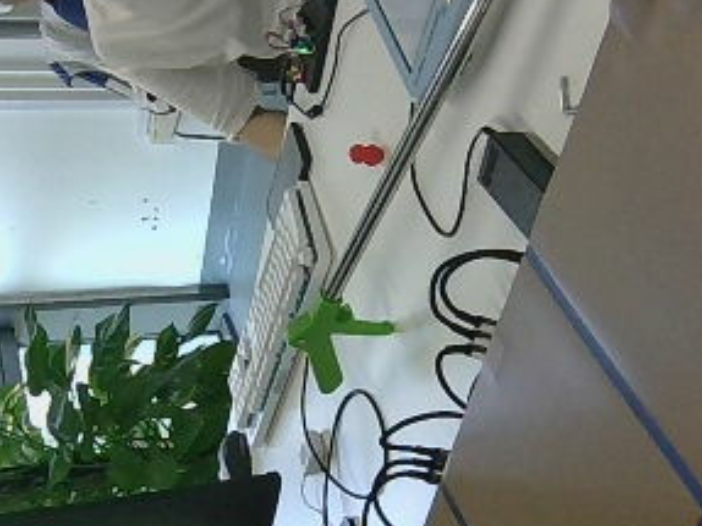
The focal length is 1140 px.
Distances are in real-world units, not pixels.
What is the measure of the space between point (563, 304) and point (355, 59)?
0.57m

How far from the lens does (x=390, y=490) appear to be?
3.816 feet

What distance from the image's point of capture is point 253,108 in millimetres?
1705

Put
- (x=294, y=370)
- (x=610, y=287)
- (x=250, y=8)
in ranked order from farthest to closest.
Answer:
(x=250, y=8) → (x=294, y=370) → (x=610, y=287)

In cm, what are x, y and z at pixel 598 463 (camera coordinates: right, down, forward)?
(15.5, 12.7, 72.8)

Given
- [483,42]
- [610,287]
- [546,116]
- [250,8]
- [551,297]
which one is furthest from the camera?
[250,8]

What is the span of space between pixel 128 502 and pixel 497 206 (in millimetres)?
442

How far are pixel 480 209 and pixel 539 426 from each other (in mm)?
266

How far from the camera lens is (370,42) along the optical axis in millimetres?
1213

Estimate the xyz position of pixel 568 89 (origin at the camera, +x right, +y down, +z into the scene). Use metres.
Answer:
(0.161, -0.129, 0.876)

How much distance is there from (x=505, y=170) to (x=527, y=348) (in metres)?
0.18

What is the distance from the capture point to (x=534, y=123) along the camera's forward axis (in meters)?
0.92

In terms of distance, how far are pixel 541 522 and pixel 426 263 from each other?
0.37 meters

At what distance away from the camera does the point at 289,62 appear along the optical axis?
1.39 meters

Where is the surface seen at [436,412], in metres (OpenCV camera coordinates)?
(0.077, 0.135, 1.033)

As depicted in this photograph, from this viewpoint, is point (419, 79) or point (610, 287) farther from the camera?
point (419, 79)

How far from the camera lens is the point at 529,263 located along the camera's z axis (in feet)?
2.61

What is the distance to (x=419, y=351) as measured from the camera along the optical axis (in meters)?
1.13

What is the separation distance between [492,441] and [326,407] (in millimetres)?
545

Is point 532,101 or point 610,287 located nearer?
point 610,287

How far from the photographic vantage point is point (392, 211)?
3.913 ft

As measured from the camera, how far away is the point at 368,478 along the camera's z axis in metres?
1.26

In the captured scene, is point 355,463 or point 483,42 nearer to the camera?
point 483,42
